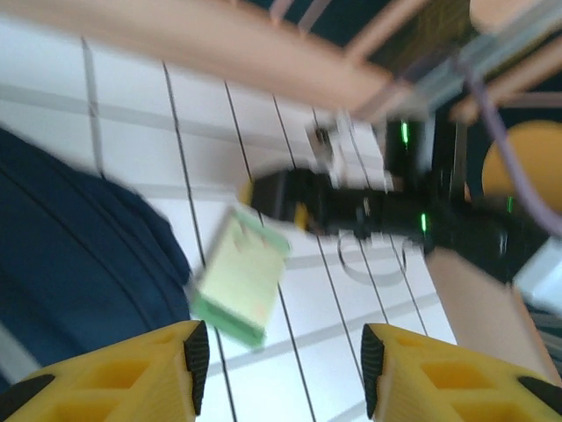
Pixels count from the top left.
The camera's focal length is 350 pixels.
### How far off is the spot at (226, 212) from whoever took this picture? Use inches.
around 17 inches

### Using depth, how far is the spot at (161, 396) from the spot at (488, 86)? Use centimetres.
around 83 centimetres

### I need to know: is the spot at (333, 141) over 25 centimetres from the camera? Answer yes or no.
yes

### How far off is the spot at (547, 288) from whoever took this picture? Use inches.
around 10 inches

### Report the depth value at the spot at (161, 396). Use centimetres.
around 6 centimetres

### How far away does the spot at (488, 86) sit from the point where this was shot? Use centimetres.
around 70 centimetres

